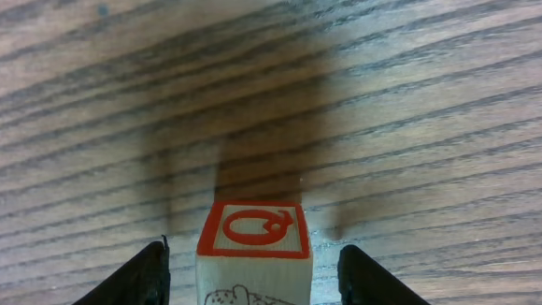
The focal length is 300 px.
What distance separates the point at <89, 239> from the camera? about 0.108 m
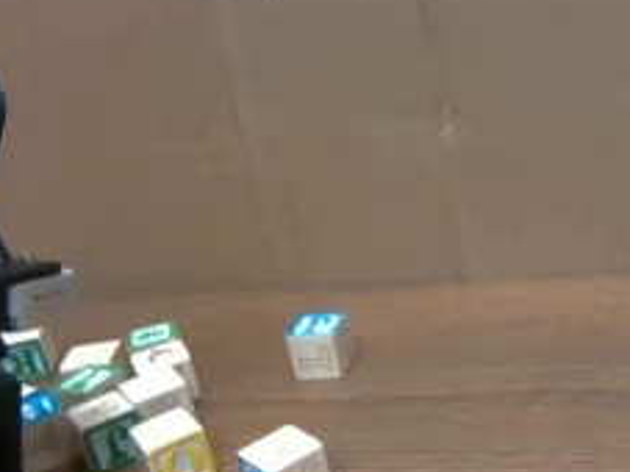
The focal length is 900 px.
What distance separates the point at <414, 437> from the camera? about 0.467 m
